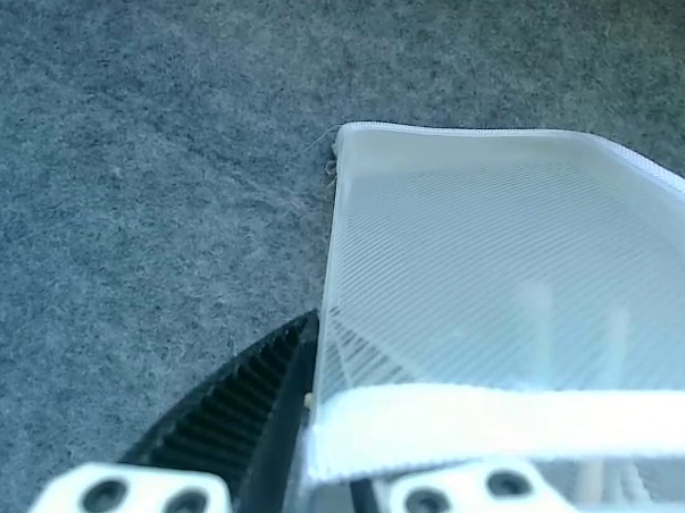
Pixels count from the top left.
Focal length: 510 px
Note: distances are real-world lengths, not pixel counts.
If I drew a straight line from the spot at pixel <377, 41> to the spot at pixel <577, 188>, how long would it be? 131 millimeters.
Is it more than 100 millimeters from the camera to the spot at pixel <581, 156>? Yes.
What's the camera depth reading for the translucent pouch @ <506, 262>? 238 millimeters.
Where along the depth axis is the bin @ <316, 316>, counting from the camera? I can't see the bin here.
